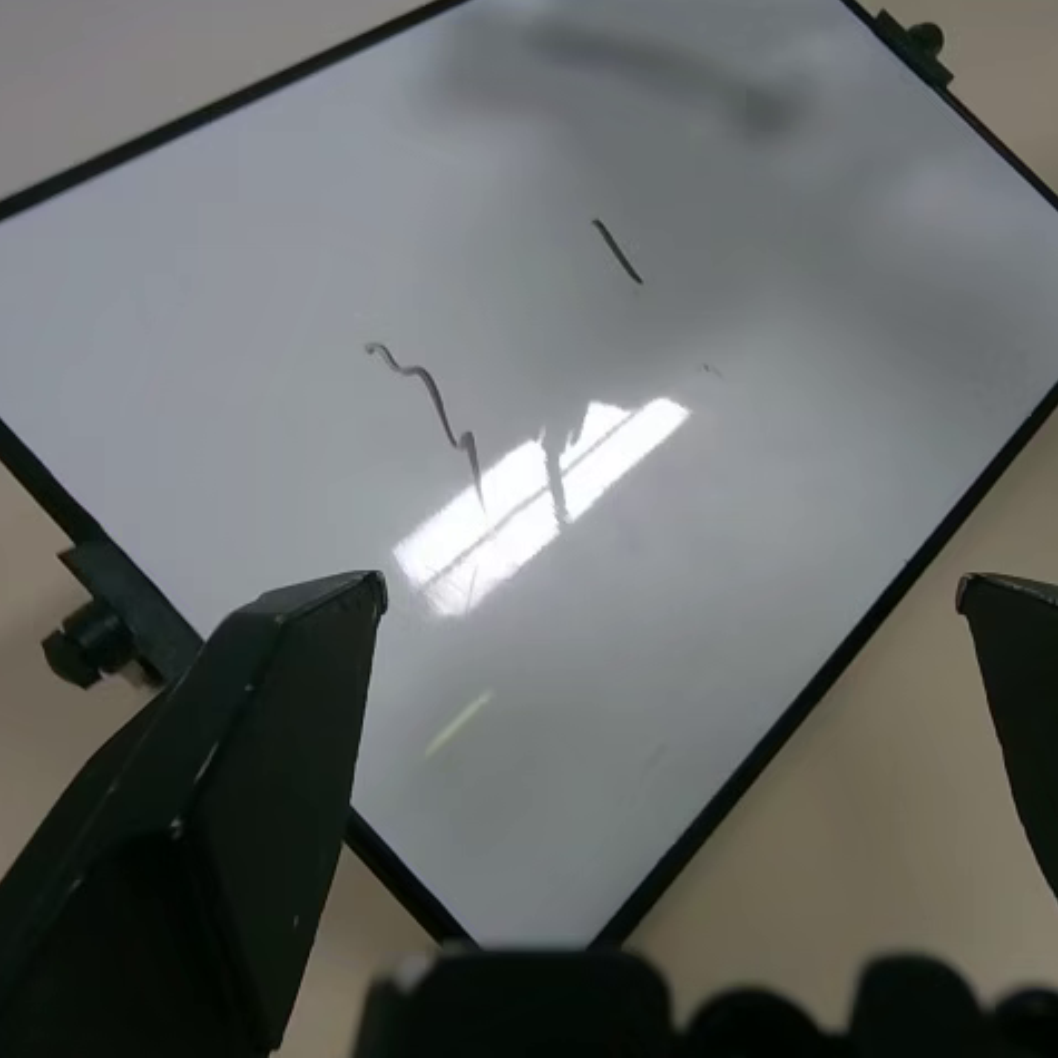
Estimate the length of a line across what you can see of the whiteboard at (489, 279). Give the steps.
Real span ≈ 19.1 cm
Edge pixels: (297, 79), (839, 645)
Span in the image = √((839 - 297)² + (645 - 79)²) = 784 px
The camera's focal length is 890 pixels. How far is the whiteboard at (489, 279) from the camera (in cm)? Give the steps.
Depth = focal length × real span / span in the image = 890 × 19.1 / 784 = 21.7 cm
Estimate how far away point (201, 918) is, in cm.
6.2
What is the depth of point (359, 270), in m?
0.20
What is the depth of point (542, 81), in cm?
23.8
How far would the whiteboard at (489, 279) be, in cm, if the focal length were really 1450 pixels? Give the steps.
Depth = focal length × real span / span in the image = 1450 × 19.1 / 784 = 35.3 cm
